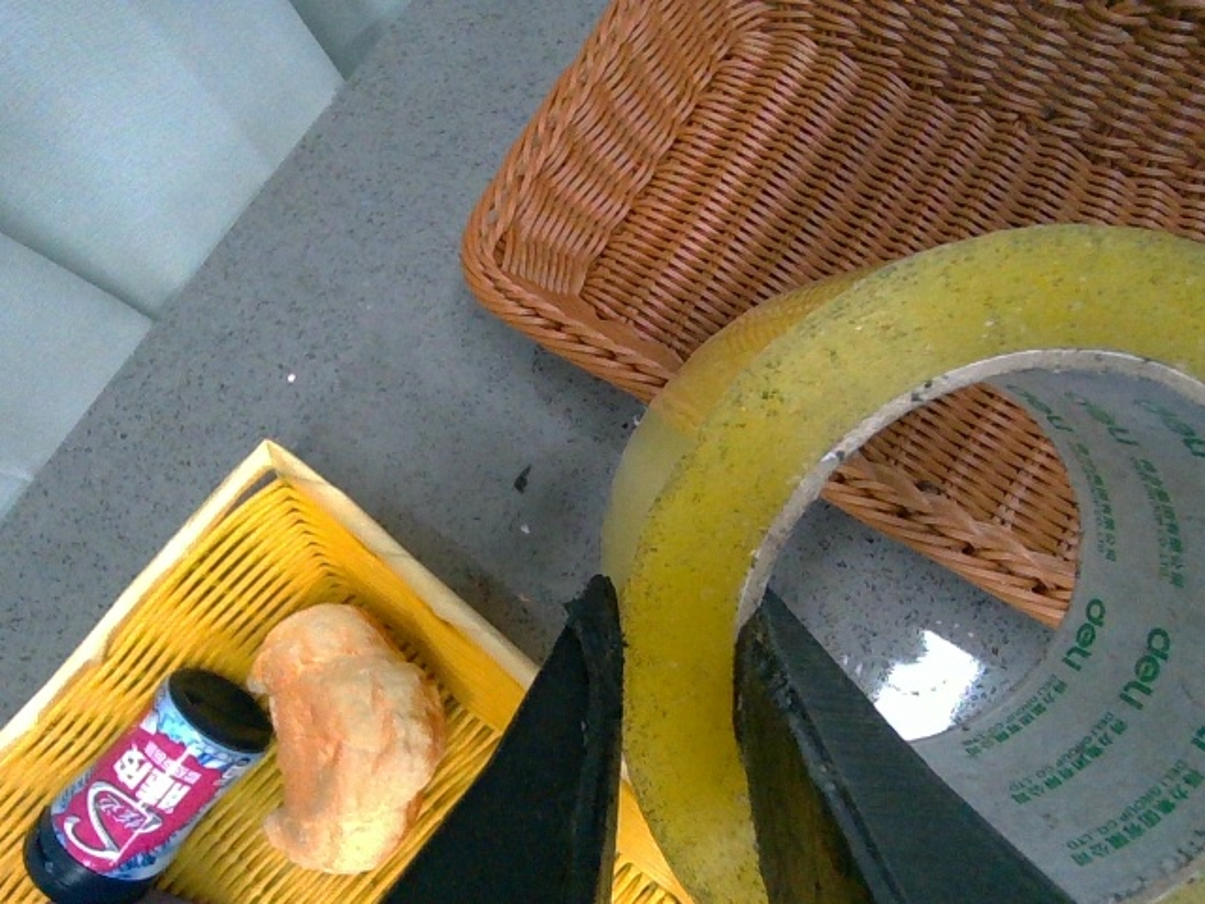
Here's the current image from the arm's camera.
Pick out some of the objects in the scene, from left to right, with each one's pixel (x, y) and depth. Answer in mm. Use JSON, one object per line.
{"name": "black and pink can", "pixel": [123, 822], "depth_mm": 267}
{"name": "yellow plastic basket", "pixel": [275, 541], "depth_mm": 300}
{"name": "bread roll", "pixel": [358, 726], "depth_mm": 257}
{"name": "brown wicker basket", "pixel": [697, 162], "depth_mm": 347}

